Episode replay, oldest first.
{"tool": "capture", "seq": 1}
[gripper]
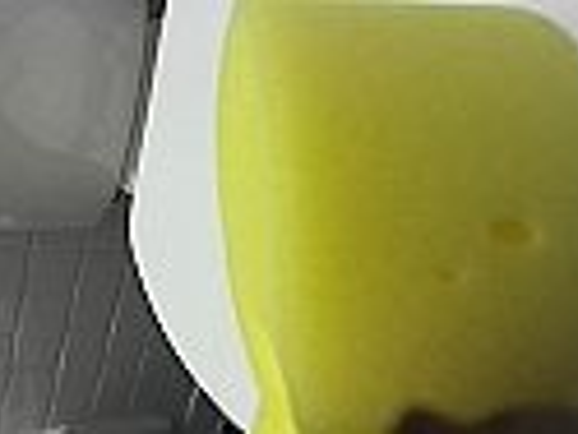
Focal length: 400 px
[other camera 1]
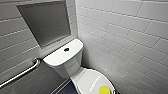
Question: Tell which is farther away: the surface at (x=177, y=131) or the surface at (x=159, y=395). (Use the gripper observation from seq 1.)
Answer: surface at (x=159, y=395)

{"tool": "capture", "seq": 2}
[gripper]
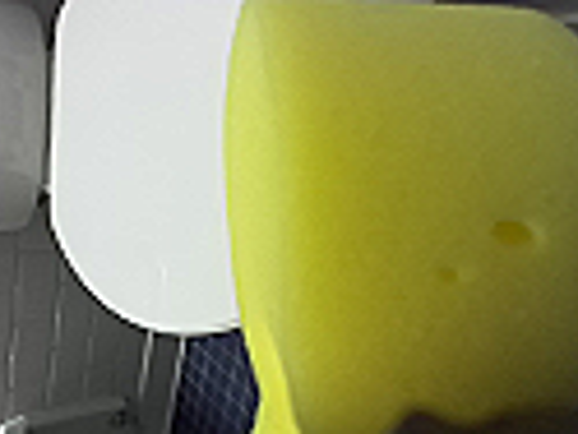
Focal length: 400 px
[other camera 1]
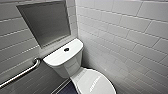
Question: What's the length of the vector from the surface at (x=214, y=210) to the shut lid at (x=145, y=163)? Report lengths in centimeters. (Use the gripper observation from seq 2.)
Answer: 11.5

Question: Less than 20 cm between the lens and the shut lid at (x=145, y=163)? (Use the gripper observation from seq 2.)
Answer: no

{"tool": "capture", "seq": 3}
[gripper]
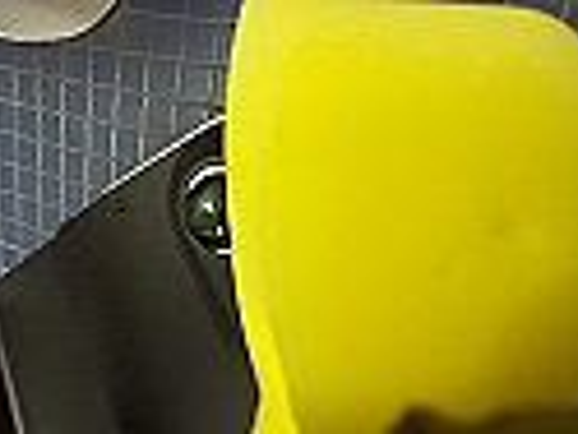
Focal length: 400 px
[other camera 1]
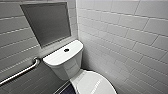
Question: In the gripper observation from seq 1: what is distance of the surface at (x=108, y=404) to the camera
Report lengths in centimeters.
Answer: 83.7

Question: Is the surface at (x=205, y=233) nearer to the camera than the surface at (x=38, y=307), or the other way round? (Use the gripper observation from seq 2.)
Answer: surface at (x=205, y=233)

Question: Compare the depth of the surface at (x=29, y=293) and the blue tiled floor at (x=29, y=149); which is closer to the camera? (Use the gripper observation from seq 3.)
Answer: surface at (x=29, y=293)

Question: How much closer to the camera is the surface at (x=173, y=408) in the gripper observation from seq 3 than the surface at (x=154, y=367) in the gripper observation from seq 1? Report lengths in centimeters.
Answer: 58.5

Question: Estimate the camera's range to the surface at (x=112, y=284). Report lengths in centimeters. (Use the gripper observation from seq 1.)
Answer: 74.5

